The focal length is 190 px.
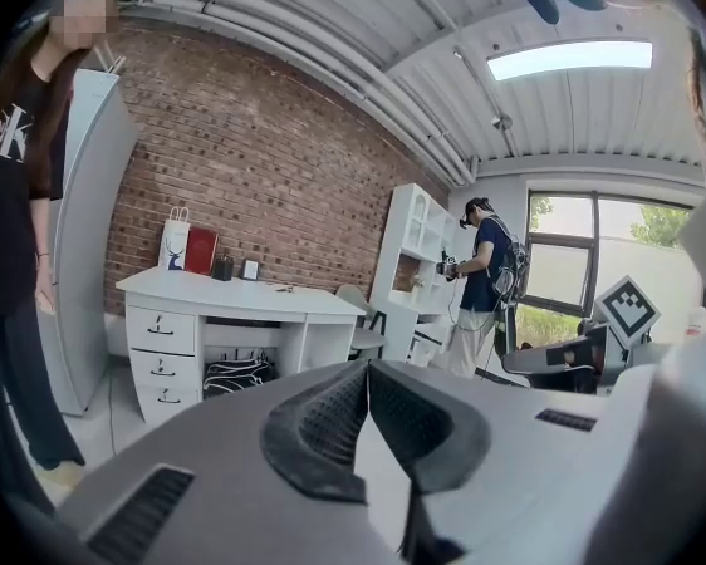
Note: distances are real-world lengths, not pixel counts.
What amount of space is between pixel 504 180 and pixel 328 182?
2362 mm

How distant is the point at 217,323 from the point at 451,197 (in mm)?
3153

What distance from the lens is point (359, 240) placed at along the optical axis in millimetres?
1730

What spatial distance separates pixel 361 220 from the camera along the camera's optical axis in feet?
5.54

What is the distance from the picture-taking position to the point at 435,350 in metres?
1.35

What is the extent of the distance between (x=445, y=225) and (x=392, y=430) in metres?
2.37

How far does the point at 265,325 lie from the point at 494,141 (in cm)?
311.9

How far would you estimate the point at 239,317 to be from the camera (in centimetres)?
75.0

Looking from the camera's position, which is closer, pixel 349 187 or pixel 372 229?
pixel 349 187

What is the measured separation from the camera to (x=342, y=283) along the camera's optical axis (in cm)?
171.0

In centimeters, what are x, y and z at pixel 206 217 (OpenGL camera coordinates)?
(-93.4, 39.6, -100.0)

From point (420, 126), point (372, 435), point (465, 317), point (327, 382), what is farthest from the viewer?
point (420, 126)

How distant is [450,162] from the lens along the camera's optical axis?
1.89m

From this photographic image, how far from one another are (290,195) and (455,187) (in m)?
2.40

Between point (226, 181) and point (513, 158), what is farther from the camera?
point (513, 158)

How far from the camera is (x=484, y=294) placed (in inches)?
41.39

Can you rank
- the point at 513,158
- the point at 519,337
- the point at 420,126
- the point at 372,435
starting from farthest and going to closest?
the point at 519,337, the point at 513,158, the point at 420,126, the point at 372,435

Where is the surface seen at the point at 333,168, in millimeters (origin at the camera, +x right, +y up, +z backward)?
(-170, 946, -1419)

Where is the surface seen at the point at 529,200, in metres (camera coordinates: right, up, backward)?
(2.380, 1.084, -1.826)

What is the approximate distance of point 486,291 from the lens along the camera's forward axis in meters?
1.04

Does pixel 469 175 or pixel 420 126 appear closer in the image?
pixel 420 126

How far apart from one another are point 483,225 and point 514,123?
5.346ft

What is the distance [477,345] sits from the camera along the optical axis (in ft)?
3.61
